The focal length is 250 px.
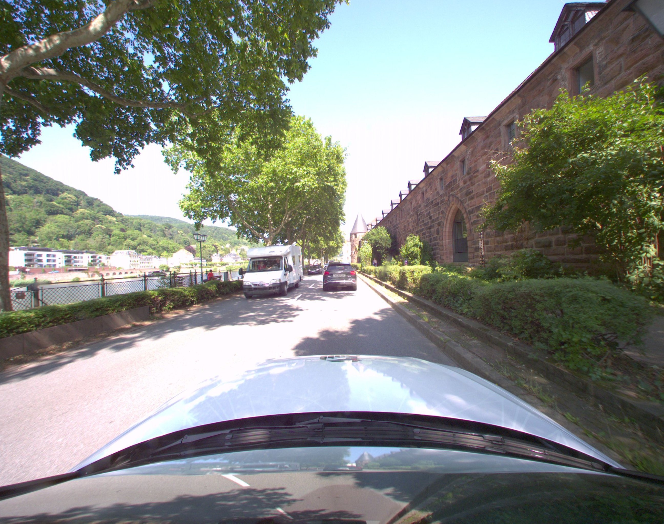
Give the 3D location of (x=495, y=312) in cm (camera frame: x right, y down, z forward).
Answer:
(249, 80, 390)

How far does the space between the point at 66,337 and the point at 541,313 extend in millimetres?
8922

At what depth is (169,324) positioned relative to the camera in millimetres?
7201

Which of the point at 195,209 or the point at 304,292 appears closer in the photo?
the point at 304,292

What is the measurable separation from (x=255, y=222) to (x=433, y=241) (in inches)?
1057

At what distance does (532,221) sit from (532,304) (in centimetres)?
425

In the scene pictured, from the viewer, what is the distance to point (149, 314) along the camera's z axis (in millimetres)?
7769

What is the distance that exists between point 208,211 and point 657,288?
106 feet

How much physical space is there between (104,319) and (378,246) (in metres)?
33.0

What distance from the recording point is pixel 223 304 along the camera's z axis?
10625 mm

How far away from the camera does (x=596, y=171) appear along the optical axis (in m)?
4.74

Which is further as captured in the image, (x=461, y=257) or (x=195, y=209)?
(x=195, y=209)

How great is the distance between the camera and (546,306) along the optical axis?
9.47ft

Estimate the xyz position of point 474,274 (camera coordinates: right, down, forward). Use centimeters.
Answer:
(754, 78, 1362)

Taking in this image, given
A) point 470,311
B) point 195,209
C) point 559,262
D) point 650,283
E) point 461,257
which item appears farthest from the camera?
point 195,209

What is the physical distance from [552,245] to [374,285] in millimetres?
7993

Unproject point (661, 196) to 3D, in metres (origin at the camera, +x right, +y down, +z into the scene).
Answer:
(7.24, -1.41, 5.54)

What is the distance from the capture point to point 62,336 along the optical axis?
533cm

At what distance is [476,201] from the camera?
51.8ft

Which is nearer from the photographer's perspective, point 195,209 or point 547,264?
point 547,264

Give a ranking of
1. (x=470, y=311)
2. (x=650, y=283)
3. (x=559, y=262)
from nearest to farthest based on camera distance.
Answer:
1. (x=470, y=311)
2. (x=650, y=283)
3. (x=559, y=262)

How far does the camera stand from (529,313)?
3.04 meters

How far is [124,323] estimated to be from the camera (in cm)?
686
